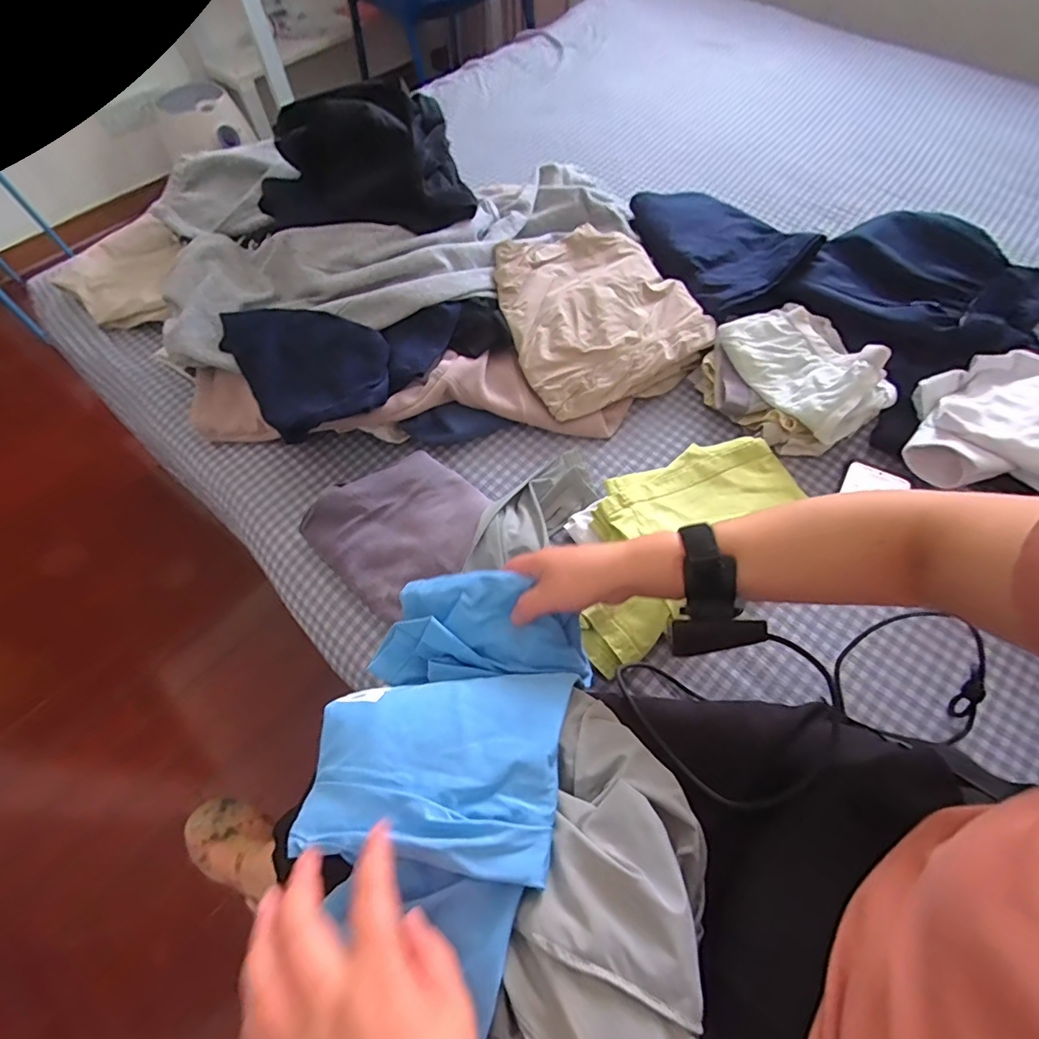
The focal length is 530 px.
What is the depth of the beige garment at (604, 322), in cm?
76.8
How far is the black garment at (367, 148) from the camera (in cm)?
71.3
